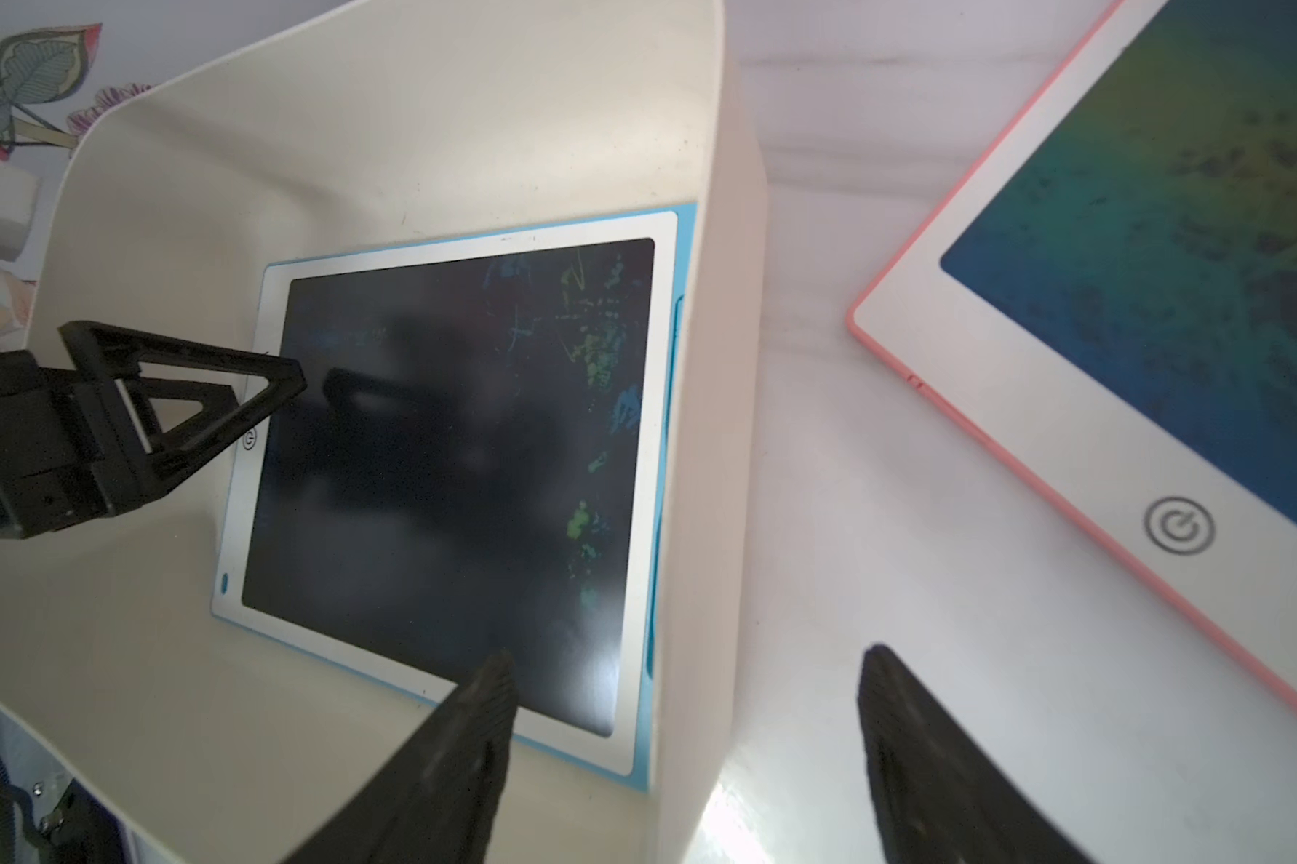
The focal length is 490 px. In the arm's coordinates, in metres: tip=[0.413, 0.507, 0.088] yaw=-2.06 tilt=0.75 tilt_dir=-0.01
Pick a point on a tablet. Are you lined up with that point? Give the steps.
Tablet: pixel (444, 495)
Where the gripper would land if it went straight down: (770, 618)
Error right in the image ≈ -0.134 m
Error up in the image ≈ 0.037 m
Image right, in the arm's axes = (cos(yaw), sin(yaw)) = (cos(-2.06), sin(-2.06)) = (-0.470, -0.883)
Image up, in the arm's axes = (-sin(yaw), cos(yaw)) = (0.883, -0.470)
Move = error right * image right + error up * image up = -0.134 * (-0.470, -0.883) + 0.037 * (0.883, -0.470) = (0.096, 0.101) m
Goal = tip + move = (0.413, 0.507) + (0.096, 0.101) = (0.509, 0.608) m
Distance to move = sqrt(0.096^2 + 0.101^2) = 0.139 m
Lined up (within 0.02 m)? 0.139 >= 0.02, so no
